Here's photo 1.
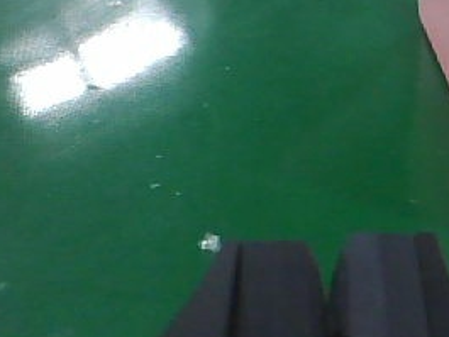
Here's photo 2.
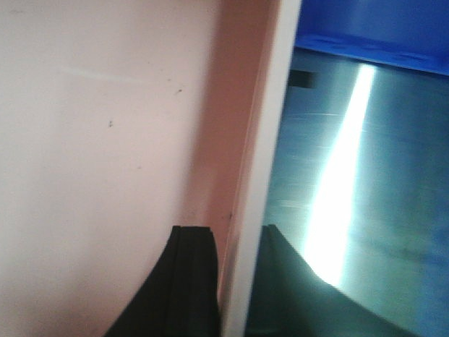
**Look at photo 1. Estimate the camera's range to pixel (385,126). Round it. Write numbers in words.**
forty centimetres

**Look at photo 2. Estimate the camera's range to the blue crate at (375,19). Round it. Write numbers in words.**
thirty-two centimetres

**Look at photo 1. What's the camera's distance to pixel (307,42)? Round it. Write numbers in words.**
forty-eight centimetres

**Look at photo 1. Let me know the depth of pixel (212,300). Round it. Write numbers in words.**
eleven centimetres

